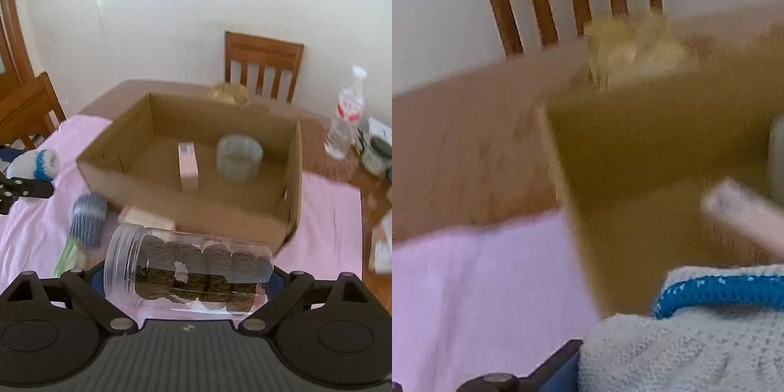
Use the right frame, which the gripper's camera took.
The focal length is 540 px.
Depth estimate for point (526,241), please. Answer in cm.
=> 41.7
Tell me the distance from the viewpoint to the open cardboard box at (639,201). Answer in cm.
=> 42.2
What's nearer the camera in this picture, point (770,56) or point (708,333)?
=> point (708,333)
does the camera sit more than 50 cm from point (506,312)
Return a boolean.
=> false
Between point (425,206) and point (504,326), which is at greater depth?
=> point (425,206)
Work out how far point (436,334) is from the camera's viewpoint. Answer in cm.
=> 36.4
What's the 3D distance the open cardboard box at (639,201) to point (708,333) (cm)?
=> 30.2
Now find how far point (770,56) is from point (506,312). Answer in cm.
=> 26.4
